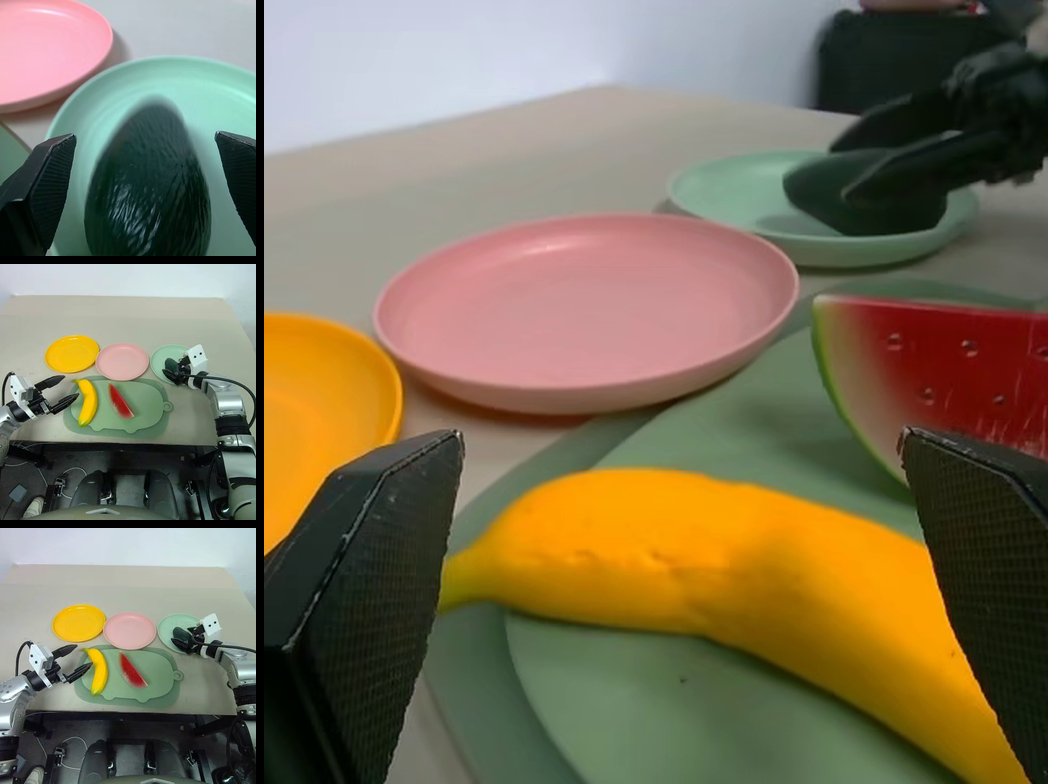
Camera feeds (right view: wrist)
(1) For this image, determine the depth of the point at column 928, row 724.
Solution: roughly 12.3 cm
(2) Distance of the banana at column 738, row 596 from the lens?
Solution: roughly 14.5 cm
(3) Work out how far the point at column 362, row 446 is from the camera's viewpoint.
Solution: roughly 22.4 cm
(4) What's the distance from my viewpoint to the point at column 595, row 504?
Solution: roughly 16.1 cm
